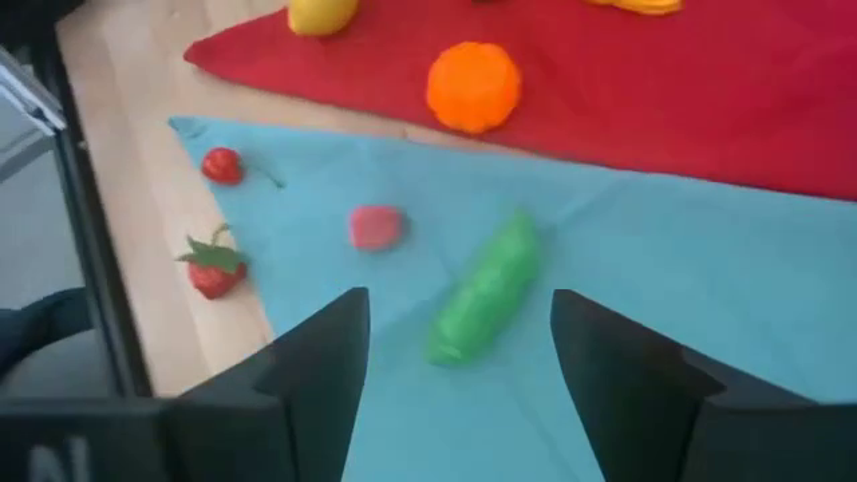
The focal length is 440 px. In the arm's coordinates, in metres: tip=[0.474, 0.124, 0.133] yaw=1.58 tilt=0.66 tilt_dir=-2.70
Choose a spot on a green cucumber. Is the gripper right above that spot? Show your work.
Green cucumber: at (489, 289)
Spot straight below the gripper: (523, 326)
Error right in the picture ≈ -0.014 m
Error up in the picture ≈ 0.018 m
Picture right, in the arm's axes = (cos(yaw), sin(yaw)) = (cos(1.58), sin(1.58)) = (-0.009, 1.000)
Picture up, in the arm's axes = (-sin(yaw), cos(yaw)) = (-1.000, -0.009)
Move = error right × picture right + error up × picture up = -0.014 × (-0.009, 1.000) + 0.018 × (-1.000, -0.009) = (-0.018, -0.014) m
New position = tip + move = (0.474, 0.124) + (-0.018, -0.014) = (0.456, 0.110) m
Length of the move = √((-0.018)² + (-0.014)²) = 0.023 m
Lined up (within 0.02 m)? 0.023 ≥ 0.02, so no
